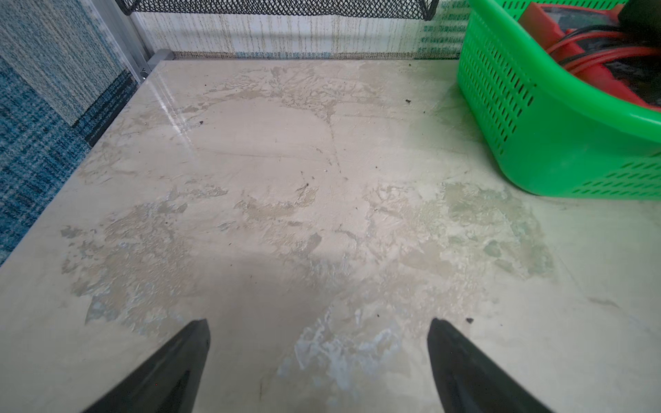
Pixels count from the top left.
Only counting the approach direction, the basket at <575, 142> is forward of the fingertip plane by 8.8 cm.
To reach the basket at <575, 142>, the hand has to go right.
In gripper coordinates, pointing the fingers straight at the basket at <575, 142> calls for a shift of 16.7 cm to the right and 5.2 cm up.
